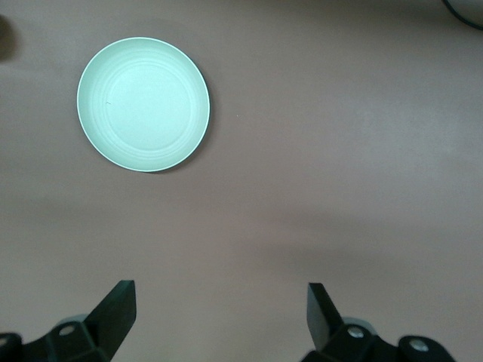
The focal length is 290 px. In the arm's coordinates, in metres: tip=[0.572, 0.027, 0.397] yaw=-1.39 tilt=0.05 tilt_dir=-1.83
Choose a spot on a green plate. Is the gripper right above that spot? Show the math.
Green plate: pixel (143, 98)
Going straight down, the gripper lands at: (226, 185)
Error right in the image ~ -0.145 m
Error up in the image ~ 0.162 m
Image right, in the arm's axes = (cos(yaw), sin(yaw)) = (cos(-1.39), sin(-1.39)) = (0.180, -0.984)
Image up, in the arm's axes = (-sin(yaw), cos(yaw)) = (0.984, 0.180)
Move = error right * image right + error up * image up = -0.145 * (0.180, -0.984) + 0.162 * (0.984, 0.180) = (0.133, 0.172) m
Target = tip + move = (0.572, 0.027) + (0.133, 0.172) = (0.705, 0.199) m
Length of the move = sqrt(0.133**2 + 0.172**2) = 0.217 m
Lined up (within 0.02 m)? 0.217 >= 0.02, so no
